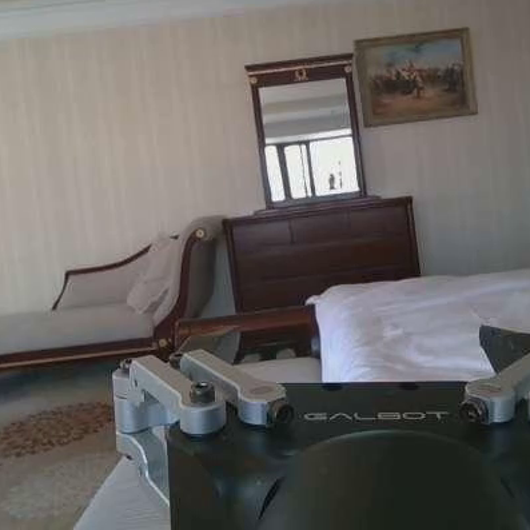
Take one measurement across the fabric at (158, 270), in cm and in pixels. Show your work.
Real span: about 47.7 cm
Opposite edges: (138, 313), (173, 239)
Span in pixels = sqrt((173 - 138)^2 + (313 - 239)^2) = 82 px
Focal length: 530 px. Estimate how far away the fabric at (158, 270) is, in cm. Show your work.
Depth = focal length * real span / span in pixels = 530 * 47.7 / 82 = 308.3 cm
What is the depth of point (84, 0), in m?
3.522
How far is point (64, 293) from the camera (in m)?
3.510
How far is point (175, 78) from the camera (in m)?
3.620
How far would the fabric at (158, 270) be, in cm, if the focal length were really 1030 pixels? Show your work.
Depth = focal length * real span / span in pixels = 1030 * 47.7 / 82 = 599.2 cm
